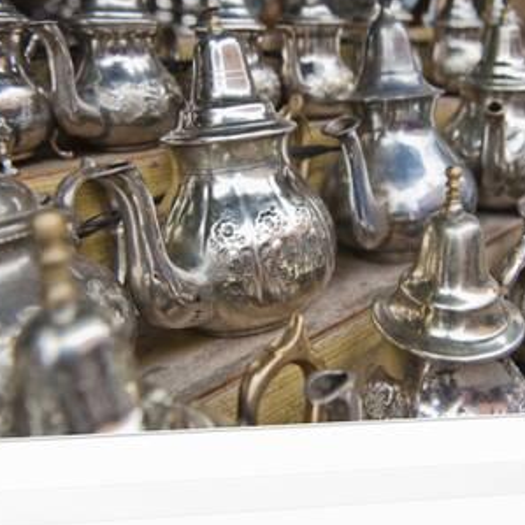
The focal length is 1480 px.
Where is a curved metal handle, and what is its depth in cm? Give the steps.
Pixel: (274, 366)
Opposite edges: (239, 424), (304, 320)
Apparent size = √((304 - 239)² + (424 - 320)²) = 123 px
Physical size ≈ 7.7 cm
Distance from the camera = focal length · physical size / apparent size = 1480 · 7.7 / 123 = 92.7 cm
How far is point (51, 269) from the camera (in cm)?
86.1
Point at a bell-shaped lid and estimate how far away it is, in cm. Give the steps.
Pixel: (450, 294)
Opposite edges: (446, 171), (453, 362)
Apparent size = √((453 - 446)² + (362 - 171)²) = 191 px
Physical size ≈ 12.6 cm
Distance from the camera = focal length · physical size / apparent size = 1480 · 12.6 / 191 = 97.6 cm
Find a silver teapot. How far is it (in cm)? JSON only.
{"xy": [223, 209], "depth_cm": 94.1}
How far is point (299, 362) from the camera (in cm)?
94.7
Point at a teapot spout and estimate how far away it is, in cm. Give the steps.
Pixel: (150, 255)
Opposite edges: (107, 165), (185, 327)
Apparent size = √((185 - 107)² + (327 - 165)²) = 180 px
Physical size ≈ 11.2 cm
Distance from the camera = focal length · physical size / apparent size = 1480 · 11.2 / 180 = 92.1 cm
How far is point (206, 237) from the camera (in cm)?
93.8
